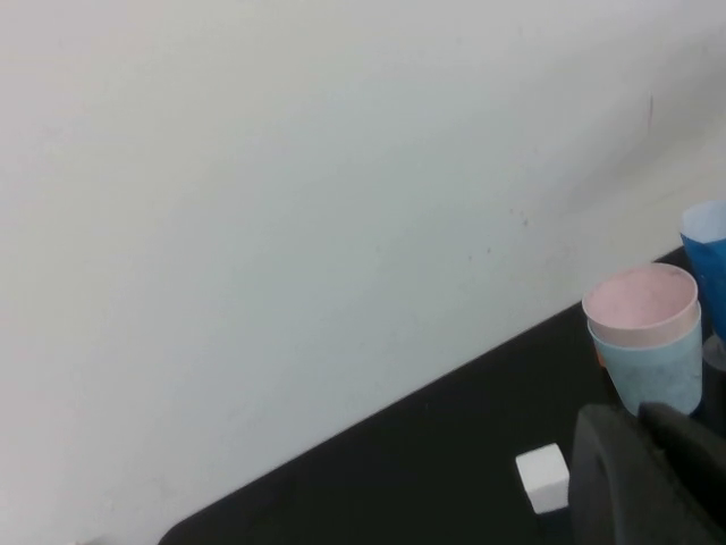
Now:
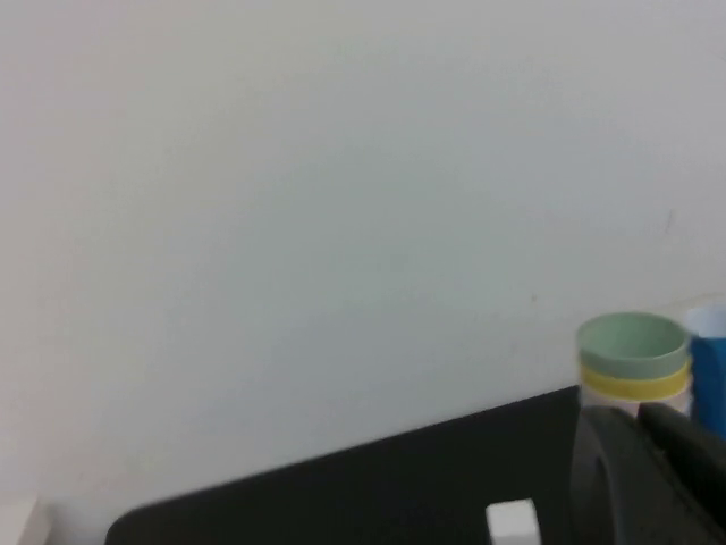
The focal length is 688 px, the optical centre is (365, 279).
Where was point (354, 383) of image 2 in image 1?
[361, 355]
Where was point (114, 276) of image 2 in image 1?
[91, 314]
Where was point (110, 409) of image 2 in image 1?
[126, 440]
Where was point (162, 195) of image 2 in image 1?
[117, 223]
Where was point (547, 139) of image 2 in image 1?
[503, 63]
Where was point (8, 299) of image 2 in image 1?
out of view
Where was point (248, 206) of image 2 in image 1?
[209, 210]
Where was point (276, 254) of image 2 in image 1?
[250, 252]
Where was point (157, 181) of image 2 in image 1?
[107, 209]
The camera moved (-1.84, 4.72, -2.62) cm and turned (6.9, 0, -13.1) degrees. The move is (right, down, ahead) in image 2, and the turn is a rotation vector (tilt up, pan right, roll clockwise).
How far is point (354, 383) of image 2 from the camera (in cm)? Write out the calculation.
In image 1: (361, 355)
Lens distortion: small
With the camera's turn undone = (361, 355) rotated by (-6.9, 0, 13.1) degrees = (334, 437)
Parallax in y = 437 - 383 = 54 px
Pixels from centre = 437 - 279 = 158 px
Depth = (focal length * move down - pixels from centre * move ahead) / parallax = (688 * 4.72 - 158 * (-2.62)) / 54 = (3247.36 - (-413.96)) / 54 = 3661.32 / 54 = 67.8 cm
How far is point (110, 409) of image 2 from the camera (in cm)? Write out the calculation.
In image 1: (126, 440)
Lens distortion: small
With the camera's turn undone = (126, 440) rotated by (-6.9, 0, 13.1) degrees = (78, 468)
Parallax in y = 468 - 409 = 59 px
Pixels from centre = 468 - 279 = 189 px
Depth = (focal length * move down - pixels from centre * move ahead) / parallax = (688 * 4.72 - 189 * (-2.62)) / 59 = (3247.36 - (-495.18)) / 59 = 3742.54 / 59 = 63.4 cm
